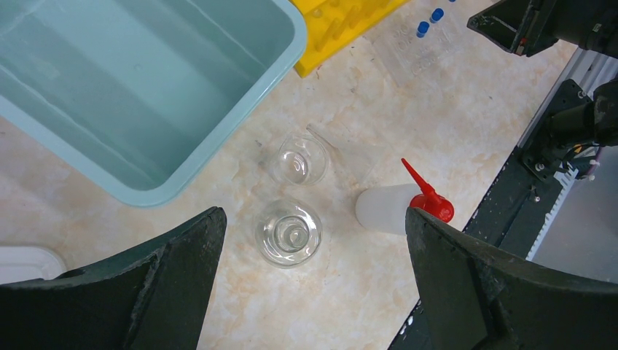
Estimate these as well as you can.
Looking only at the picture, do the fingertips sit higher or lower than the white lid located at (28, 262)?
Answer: higher
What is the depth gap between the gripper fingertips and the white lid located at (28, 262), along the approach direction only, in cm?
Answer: 5.4cm
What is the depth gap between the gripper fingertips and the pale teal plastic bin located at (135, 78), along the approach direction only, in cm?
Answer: 24.0cm
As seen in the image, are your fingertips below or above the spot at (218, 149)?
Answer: below
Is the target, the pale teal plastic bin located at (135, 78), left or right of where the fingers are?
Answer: left
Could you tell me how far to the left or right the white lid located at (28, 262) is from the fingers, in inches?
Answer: left: 11.4in
